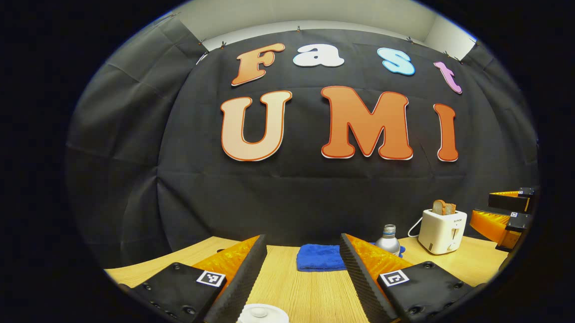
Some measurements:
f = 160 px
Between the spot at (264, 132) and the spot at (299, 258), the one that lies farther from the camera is the spot at (264, 132).
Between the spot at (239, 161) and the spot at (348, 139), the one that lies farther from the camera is the spot at (239, 161).
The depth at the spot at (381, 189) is 49.9 centimetres.
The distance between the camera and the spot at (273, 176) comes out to 59.0 centimetres.
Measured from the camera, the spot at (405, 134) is 47.5 centimetres away.
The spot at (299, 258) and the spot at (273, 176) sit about 34.7 centimetres from each other.
